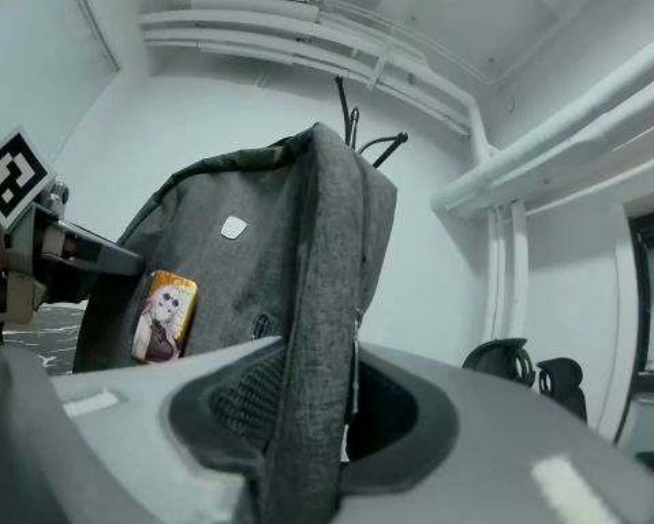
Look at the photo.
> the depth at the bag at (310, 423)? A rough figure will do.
Close to 8 cm.
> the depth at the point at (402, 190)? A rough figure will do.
Close to 141 cm.
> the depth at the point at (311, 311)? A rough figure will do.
Close to 10 cm.
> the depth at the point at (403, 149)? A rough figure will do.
Close to 147 cm.
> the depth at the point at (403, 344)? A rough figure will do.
Close to 125 cm.
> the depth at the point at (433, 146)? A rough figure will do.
Close to 156 cm.
